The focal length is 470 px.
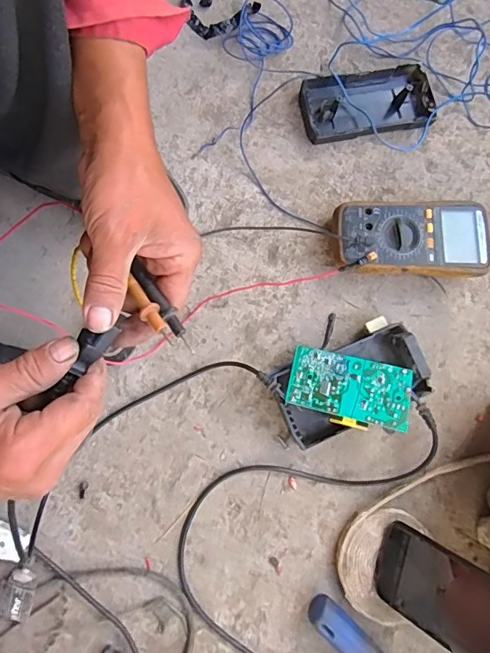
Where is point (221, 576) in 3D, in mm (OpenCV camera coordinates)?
(-28, 269, 598)

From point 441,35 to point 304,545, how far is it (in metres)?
0.687

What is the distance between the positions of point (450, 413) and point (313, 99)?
1.416ft

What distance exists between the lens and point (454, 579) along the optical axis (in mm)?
525

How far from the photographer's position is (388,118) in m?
0.615

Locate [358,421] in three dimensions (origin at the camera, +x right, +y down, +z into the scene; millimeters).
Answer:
(121, 95, 546)

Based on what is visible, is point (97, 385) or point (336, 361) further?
point (336, 361)

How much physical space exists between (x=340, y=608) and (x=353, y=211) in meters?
0.433

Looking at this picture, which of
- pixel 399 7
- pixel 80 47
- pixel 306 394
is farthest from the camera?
pixel 399 7

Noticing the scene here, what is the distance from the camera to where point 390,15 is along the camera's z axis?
617 mm

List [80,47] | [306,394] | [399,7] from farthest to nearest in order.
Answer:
[399,7] > [306,394] > [80,47]

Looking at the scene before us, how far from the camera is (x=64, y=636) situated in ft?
1.968

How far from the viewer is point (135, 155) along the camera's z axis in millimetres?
276

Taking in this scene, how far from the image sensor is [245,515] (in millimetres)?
600

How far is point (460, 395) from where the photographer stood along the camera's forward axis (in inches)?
23.82

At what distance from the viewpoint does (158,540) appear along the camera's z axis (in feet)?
1.966

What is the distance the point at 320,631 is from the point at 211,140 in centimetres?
57.0

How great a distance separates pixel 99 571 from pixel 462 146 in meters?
0.689

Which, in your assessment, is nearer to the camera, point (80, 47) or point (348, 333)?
point (80, 47)

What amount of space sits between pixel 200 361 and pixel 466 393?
1.059 ft

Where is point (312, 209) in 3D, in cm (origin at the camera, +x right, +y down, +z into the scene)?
(8.7, -15.7, 60.0)

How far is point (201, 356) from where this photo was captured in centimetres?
59.2
